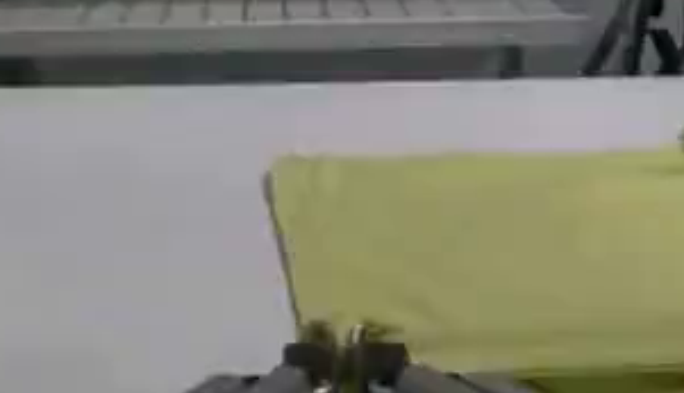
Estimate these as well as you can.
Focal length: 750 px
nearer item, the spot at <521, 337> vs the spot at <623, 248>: The spot at <521, 337>
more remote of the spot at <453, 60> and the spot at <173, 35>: The spot at <453, 60>
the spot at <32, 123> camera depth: 50.9 centimetres
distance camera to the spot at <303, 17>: 105.6 centimetres
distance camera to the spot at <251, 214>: 39.7 centimetres
